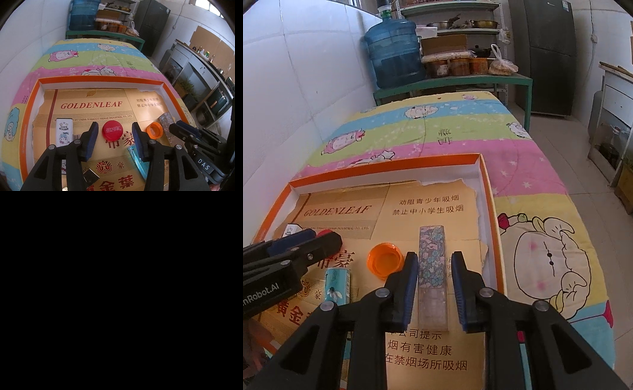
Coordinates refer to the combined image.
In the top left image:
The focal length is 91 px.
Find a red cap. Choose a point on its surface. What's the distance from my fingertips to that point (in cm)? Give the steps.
Where the fingertips would meet: at (115, 124), depth ≈ 13.1 cm
Red cap: at (112, 129), depth ≈ 12.0 cm
Forward = object depth − fingertip depth = 12.0 − 13.1 = -1.1 cm
Right of the fingertips ≈ -0.4 cm
Down from the fingertips ≈ 0.5 cm
Distance = √(forward² + right² + down²) = √((-1.1)² + (-0.4)² + 0.5²) = 1.3 cm
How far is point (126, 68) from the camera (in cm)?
27.7
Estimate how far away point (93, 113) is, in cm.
14.6
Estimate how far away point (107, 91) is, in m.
0.18
